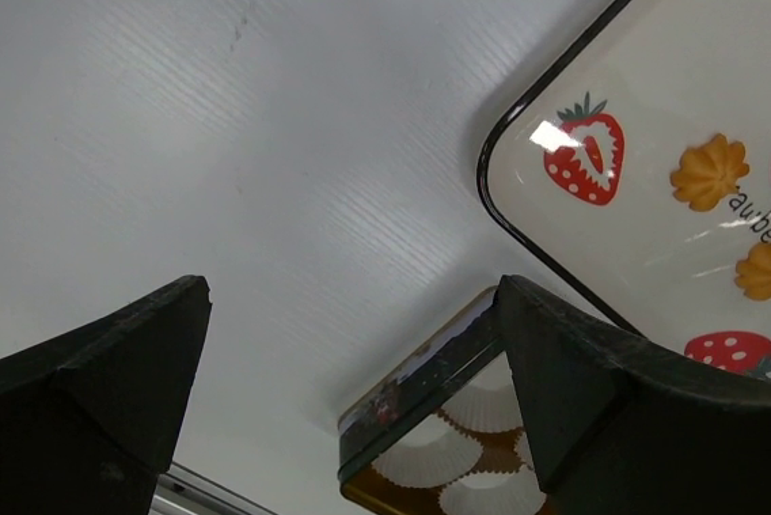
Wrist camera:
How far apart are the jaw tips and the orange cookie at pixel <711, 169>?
26.3 cm
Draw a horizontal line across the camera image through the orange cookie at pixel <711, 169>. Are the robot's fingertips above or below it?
below
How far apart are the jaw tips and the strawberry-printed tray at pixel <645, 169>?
23.4 cm
